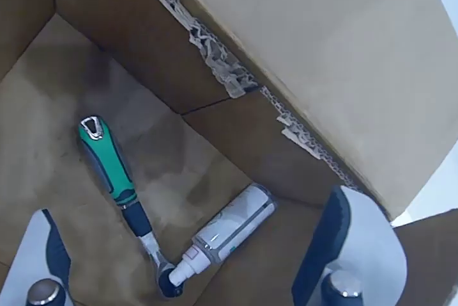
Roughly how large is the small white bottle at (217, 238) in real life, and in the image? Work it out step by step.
True size ≈ 14.1 cm
Opposite edges: (172, 283), (267, 190)
Size in the image = √((267 − 172)² + (283 − 190)²) = 133 px
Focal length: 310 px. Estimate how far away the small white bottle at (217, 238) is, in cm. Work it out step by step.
Depth = focal length × true size ÷ size in the image = 310 × 14.1 ÷ 133 = 32.9 cm
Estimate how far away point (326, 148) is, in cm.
20.6
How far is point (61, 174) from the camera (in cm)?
30.1
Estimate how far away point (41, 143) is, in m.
0.290
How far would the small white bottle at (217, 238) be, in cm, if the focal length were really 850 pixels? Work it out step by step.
Depth = focal length × true size ÷ size in the image = 850 × 14.1 ÷ 133 = 90.1 cm
